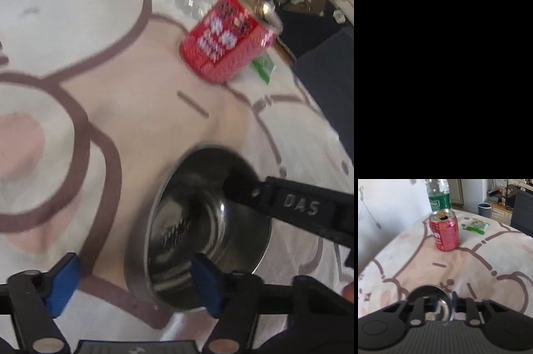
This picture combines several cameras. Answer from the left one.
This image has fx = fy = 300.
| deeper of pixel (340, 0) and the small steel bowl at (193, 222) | Pixel (340, 0). |
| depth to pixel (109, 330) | 6.3 inches. |
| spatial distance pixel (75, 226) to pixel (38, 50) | 5.5 inches. |
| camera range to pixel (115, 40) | 9.8 inches. |
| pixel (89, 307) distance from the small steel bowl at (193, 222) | 3.8 inches. |
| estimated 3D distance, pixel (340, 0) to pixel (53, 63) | 76.8 inches. |
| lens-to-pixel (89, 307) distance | 6.2 inches. |
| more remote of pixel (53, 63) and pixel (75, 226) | Pixel (53, 63). |
